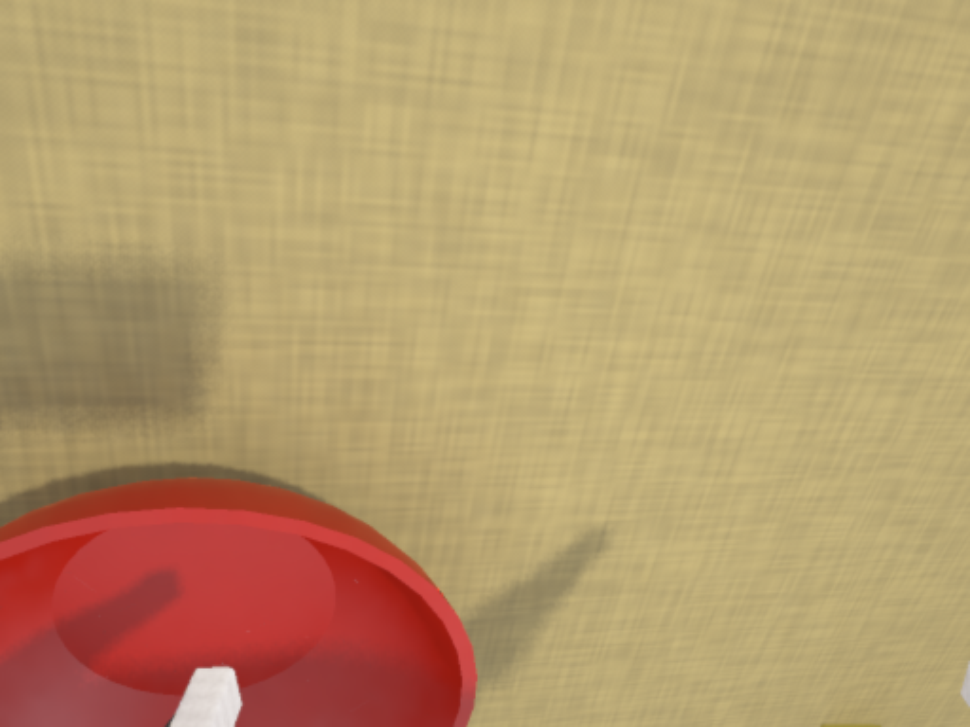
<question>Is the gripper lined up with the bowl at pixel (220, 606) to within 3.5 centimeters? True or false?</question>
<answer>false</answer>
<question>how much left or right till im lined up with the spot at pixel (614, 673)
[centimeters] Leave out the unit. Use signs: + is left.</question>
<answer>-1.9</answer>
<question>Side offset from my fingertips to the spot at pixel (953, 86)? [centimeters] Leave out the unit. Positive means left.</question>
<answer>-7.1</answer>
